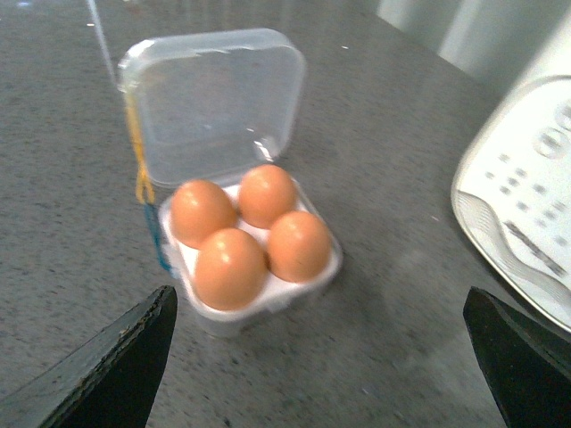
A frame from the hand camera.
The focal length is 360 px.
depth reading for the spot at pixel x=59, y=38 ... 17 inches
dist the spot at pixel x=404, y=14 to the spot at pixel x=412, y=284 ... 20 inches
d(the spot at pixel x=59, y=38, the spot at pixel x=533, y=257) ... 21 inches
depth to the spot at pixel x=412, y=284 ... 10 inches
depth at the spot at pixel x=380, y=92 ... 18 inches
